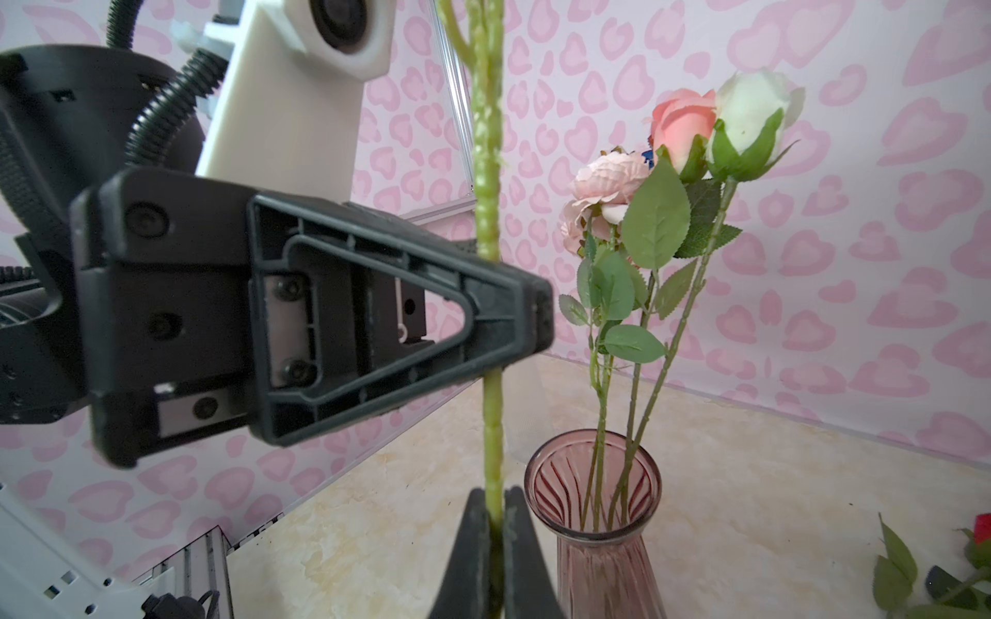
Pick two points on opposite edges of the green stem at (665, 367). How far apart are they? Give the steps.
Actual size ≈ 21.9 cm
Opposite edges: (621, 487), (734, 180)
Size in the image = √((734 - 621)² + (487 - 180)²) = 327 px
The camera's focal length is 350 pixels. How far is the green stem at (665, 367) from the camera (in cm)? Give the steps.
Distance from the camera = focal length × actual size / size in the image = 350 × 21.9 / 327 = 23.4 cm
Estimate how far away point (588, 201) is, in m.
0.27
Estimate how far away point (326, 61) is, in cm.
10.6
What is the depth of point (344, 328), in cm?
10.3
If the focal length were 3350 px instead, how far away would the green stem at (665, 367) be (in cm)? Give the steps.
Distance from the camera = focal length × actual size / size in the image = 3350 × 21.9 / 327 = 224.4 cm
